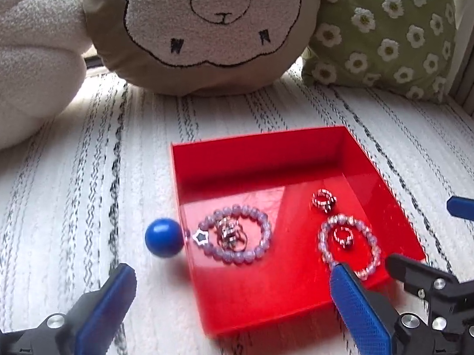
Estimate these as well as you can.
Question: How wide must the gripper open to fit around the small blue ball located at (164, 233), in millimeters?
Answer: 32 millimeters.

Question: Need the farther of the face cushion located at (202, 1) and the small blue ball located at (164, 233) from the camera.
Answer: The face cushion.

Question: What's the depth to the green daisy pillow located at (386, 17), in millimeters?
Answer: 324 millimeters.

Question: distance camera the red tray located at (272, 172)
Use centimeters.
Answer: 30.3 centimeters.

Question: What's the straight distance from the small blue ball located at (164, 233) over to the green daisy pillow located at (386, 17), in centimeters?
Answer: 47.7 centimeters.

